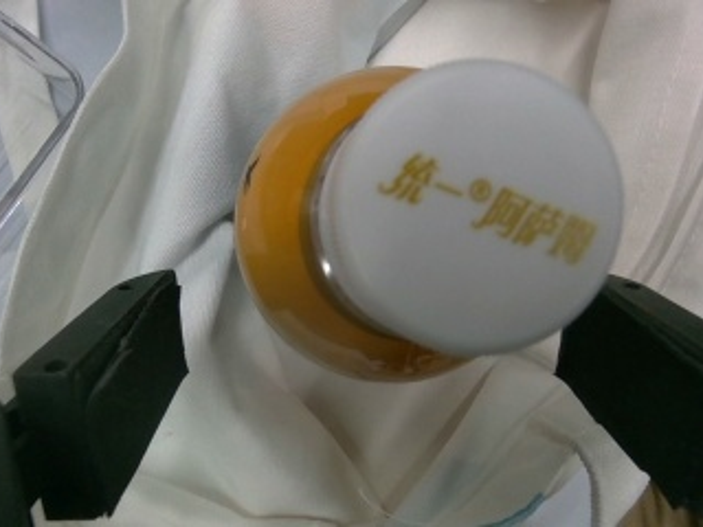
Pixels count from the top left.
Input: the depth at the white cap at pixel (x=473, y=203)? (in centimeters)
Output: 6.4
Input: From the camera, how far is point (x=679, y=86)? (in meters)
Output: 0.177
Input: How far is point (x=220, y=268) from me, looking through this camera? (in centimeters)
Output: 14.2
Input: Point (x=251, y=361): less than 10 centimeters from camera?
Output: No.
